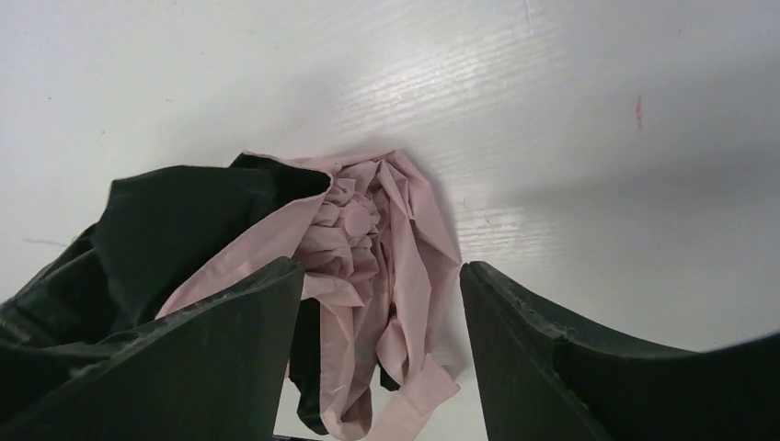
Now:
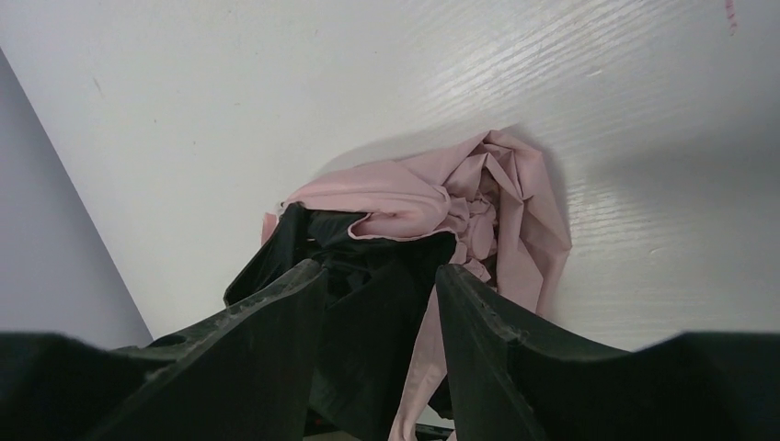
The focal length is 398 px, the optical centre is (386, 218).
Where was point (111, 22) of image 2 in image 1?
out of view
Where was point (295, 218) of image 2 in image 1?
moved
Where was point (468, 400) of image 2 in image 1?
on the gripper
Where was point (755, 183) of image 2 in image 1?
[645, 246]
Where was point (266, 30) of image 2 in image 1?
[220, 30]
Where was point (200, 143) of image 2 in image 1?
[112, 132]
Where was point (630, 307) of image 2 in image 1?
hidden
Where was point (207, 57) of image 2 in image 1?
[139, 41]
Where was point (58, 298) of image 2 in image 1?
out of view
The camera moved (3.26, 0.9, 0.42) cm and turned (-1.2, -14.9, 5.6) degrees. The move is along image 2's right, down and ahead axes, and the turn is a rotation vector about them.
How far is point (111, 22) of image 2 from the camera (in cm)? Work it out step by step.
In image 1: out of view, so can't triangulate
Depth by eye ≈ 39.9 cm
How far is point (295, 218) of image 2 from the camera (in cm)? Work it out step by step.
In image 1: it moved, so can't triangulate
Depth by eye ≈ 24.6 cm
